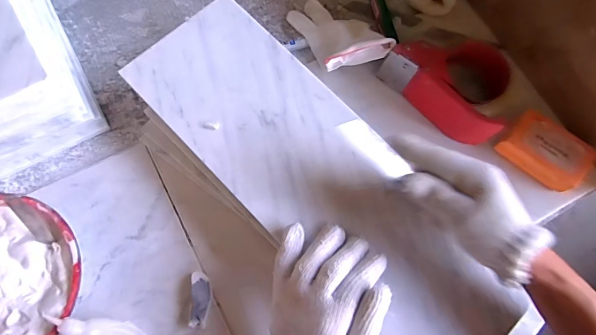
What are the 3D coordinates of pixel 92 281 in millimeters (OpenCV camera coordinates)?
(-220, 123, 383)

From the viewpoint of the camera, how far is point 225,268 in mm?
389

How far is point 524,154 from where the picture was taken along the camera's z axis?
0.429 meters

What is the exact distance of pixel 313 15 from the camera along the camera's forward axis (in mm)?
496

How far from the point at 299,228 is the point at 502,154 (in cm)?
27.8

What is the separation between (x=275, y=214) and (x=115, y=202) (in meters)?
0.196

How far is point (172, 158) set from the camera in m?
0.411

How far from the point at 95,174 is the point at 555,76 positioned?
56.0cm

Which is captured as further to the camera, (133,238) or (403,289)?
(133,238)

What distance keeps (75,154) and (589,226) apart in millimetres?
1598

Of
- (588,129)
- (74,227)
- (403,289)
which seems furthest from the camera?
(588,129)

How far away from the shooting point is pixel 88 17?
1.620ft

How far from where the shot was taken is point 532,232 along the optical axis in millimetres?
276

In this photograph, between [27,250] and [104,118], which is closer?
[27,250]

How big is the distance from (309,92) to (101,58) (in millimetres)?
287

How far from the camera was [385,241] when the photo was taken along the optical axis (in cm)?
35.2

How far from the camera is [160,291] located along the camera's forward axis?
1.259 feet

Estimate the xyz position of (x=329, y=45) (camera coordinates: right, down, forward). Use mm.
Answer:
(40, -156, 475)

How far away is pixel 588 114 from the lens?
428mm

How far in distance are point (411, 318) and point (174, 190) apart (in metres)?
0.283

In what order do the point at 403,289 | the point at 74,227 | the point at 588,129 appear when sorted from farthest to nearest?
the point at 588,129 → the point at 74,227 → the point at 403,289

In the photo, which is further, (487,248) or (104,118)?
(104,118)

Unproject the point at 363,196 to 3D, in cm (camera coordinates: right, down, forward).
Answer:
(6.5, 2.9, 36.1)
